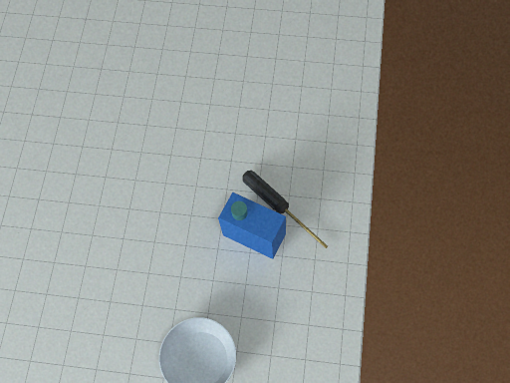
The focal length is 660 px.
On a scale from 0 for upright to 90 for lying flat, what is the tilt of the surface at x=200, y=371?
90 degrees
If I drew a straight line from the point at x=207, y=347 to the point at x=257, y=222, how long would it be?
15.5 centimeters
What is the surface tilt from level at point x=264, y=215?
0 degrees
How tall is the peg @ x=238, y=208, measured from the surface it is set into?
1.5 centimeters
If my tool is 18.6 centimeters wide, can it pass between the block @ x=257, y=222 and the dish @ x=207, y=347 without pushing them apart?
nope
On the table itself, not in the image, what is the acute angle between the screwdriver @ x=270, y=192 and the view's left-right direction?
45 degrees
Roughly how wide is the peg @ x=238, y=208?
1.8 centimeters
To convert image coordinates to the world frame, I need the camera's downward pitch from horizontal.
68 degrees
